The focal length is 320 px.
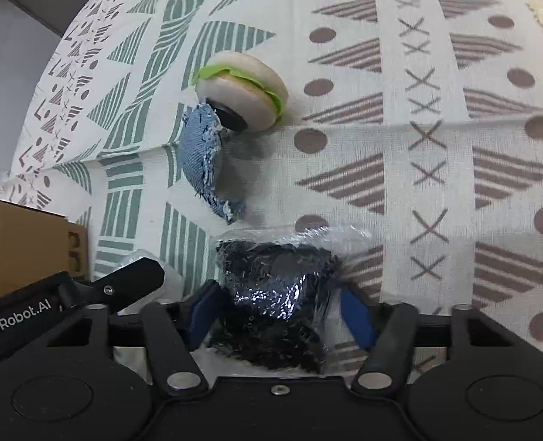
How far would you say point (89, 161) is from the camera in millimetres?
257

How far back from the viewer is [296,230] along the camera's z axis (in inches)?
6.42

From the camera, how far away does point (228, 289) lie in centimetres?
13.3

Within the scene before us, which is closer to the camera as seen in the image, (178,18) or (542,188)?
(542,188)

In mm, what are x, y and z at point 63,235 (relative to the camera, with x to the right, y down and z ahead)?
(-176, 14, 235)

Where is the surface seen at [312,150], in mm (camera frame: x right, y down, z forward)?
(22, -37, 169)

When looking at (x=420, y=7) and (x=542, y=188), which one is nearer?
(x=542, y=188)

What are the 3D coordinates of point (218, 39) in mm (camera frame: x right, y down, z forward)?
(-41, -138, 219)

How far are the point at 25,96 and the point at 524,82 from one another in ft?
5.43

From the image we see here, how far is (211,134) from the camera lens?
5.73 inches

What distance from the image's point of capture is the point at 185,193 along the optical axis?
0.21m

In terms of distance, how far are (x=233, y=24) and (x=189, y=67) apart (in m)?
0.05

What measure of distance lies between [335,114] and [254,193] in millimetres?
63

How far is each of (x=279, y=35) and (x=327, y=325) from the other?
0.19 metres

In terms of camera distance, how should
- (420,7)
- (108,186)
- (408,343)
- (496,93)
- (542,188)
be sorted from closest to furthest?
(408,343) → (542,188) → (496,93) → (420,7) → (108,186)

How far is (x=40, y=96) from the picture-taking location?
0.43 m

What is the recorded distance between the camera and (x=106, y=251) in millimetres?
240

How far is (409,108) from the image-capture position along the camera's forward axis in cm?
15.2

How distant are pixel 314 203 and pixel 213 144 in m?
0.06

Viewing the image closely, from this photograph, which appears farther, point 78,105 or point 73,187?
point 78,105

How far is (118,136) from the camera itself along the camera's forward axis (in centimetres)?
24.6

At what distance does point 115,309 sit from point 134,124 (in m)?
0.16

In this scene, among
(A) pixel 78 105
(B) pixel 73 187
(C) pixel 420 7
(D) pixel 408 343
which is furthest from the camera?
(A) pixel 78 105
